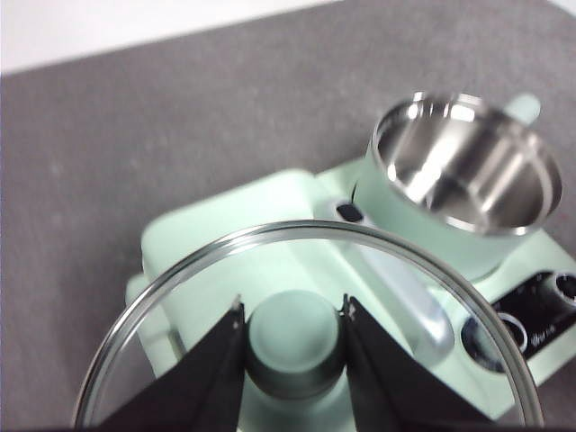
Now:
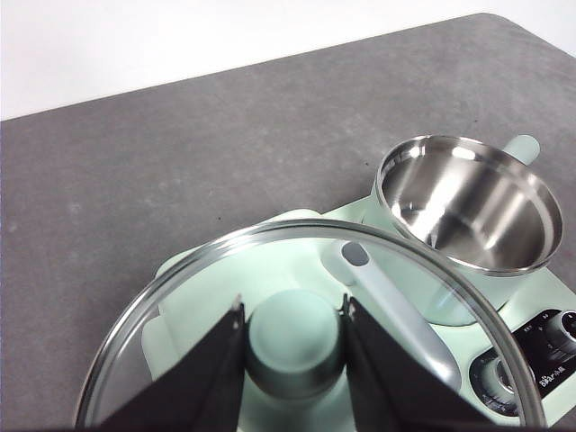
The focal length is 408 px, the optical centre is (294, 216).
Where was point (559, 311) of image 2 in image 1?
[553, 274]
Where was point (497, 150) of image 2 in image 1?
[496, 112]
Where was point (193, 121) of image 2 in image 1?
[179, 80]
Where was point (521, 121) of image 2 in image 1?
[520, 82]
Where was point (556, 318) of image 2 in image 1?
[550, 280]
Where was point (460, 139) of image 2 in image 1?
[459, 99]
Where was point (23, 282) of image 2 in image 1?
[6, 245]
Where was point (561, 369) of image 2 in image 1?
[552, 328]
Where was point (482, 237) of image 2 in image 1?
[479, 199]
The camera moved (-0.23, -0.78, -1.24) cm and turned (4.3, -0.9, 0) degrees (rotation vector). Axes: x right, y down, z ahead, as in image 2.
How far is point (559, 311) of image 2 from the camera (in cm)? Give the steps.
In image 1: (553, 274)
Lens distortion: small
With the camera's turn undone = (553, 274) rotated by (-4.3, 0.9, 0) degrees = (566, 306)
Shift in x = 566 - 559 = 7 px, too small to triangulate
Estimated depth ≈ 38.0 cm
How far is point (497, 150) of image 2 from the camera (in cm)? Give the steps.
In image 1: (496, 112)
Lens distortion: small
With the camera's turn undone = (496, 112) rotated by (-4.3, 0.9, 0) degrees = (501, 143)
Shift in y = 143 - 150 = -7 px, too small to triangulate
Estimated depth ≈ 39.0 cm
